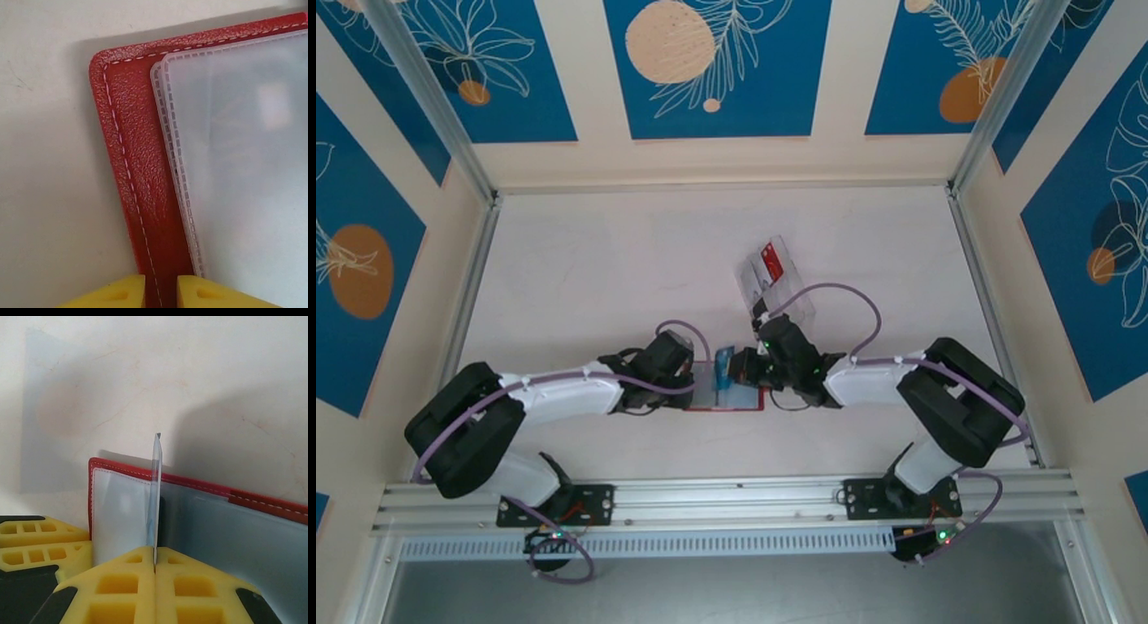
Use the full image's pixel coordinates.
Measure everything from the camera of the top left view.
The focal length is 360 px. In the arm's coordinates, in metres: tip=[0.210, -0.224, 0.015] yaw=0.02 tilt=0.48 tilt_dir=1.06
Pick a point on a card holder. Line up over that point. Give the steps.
Card holder: pixel (139, 178)
Spot straight below the gripper: (163, 293)
Offset right in the image ≈ -0.006 m
Offset up in the image ≈ 0.030 m
Image right, in the arm's axes = (cos(yaw), sin(yaw)) = (cos(0.02), sin(0.02)) = (1.000, 0.020)
Image up, in the arm's axes = (-sin(yaw), cos(yaw)) = (-0.020, 1.000)
Move = offset right · image right + offset up · image up = -0.006 · (1.000, 0.020) + 0.030 · (-0.020, 1.000) = (-0.007, 0.030) m
New position = tip + move = (0.210, -0.224) + (-0.007, 0.030) = (0.203, -0.194) m
Length of the move = √((-0.007)² + 0.030²) = 0.031 m
Lined up already (within 0.02 m)? 0.031 ≥ 0.02, so no
